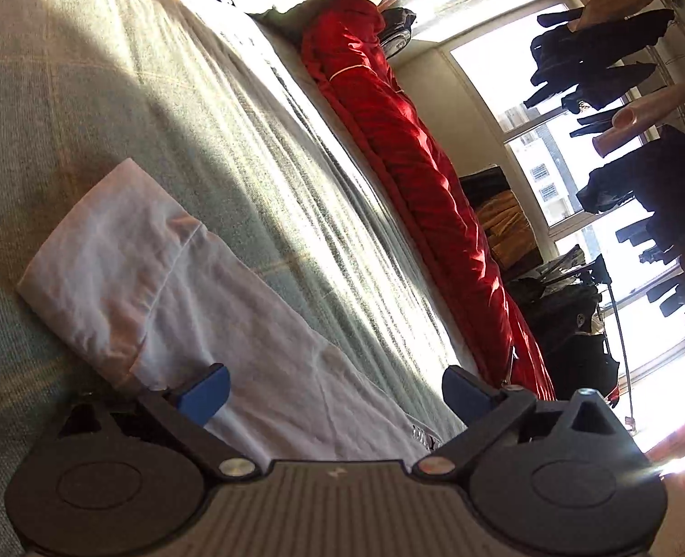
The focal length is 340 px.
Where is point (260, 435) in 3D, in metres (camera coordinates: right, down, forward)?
(-0.039, 0.074, 0.145)

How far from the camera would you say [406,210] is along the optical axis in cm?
69.1

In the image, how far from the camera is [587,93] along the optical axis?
4.446 feet

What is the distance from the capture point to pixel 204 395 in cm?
10.8

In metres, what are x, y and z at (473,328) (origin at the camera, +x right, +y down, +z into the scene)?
(0.296, 0.112, 0.722)

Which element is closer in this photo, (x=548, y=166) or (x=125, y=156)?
(x=125, y=156)

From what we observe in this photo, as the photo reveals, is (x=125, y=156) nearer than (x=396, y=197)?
Yes

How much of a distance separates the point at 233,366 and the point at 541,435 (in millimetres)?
132

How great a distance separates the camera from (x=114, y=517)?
1.48 inches

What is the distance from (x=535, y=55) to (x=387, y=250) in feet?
6.375

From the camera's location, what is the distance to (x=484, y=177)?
1.608 metres

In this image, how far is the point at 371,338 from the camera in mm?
306

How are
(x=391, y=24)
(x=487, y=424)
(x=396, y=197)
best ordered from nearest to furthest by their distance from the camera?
(x=487, y=424), (x=396, y=197), (x=391, y=24)

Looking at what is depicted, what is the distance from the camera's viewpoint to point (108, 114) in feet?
0.447

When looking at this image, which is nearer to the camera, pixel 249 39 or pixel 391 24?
pixel 249 39

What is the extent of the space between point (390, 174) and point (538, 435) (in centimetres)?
67.2

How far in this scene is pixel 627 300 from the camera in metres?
2.023

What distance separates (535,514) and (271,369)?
0.494 ft

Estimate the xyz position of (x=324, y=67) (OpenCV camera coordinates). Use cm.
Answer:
(-3.9, -47.9, 66.4)

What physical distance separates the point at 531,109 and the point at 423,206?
1945mm

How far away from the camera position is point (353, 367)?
0.806 ft

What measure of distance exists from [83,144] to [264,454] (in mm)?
172

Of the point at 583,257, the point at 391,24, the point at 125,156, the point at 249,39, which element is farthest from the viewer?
the point at 583,257
